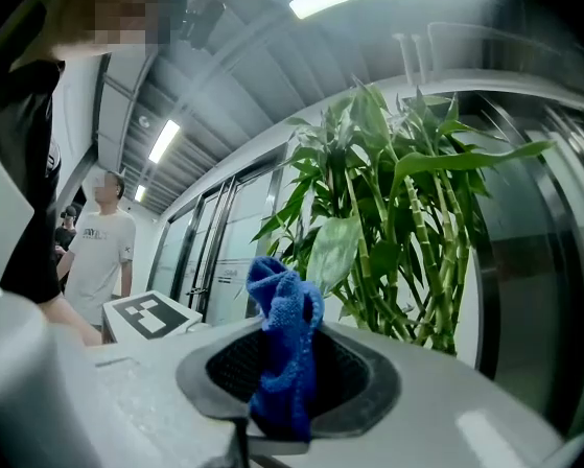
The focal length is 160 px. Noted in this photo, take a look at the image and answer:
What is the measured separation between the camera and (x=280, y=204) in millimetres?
1198

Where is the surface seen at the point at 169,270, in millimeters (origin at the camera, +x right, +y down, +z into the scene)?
(-2155, 614, 2336)

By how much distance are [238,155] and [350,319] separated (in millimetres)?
2527

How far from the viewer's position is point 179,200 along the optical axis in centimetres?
358.1

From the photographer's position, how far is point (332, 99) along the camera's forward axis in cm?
149.4

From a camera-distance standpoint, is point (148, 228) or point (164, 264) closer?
point (164, 264)

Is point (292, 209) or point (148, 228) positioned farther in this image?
point (148, 228)

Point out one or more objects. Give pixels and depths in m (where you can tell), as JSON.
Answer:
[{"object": "cloth", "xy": [283, 335], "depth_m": 0.077}, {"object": "white shirt", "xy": [98, 257]}]

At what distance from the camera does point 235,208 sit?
1.73 metres

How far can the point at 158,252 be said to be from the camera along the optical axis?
319.9 centimetres

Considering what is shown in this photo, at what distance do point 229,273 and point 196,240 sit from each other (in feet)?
3.46

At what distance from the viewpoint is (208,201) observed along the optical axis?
7.669 ft

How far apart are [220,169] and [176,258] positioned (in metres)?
1.69

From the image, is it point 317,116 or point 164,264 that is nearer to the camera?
point 317,116

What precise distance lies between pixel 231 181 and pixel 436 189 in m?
2.15

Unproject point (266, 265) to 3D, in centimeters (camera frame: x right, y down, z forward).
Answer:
(-1.7, 2.1, 10.4)

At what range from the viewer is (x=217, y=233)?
5.457 ft

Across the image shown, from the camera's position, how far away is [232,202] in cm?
182.6
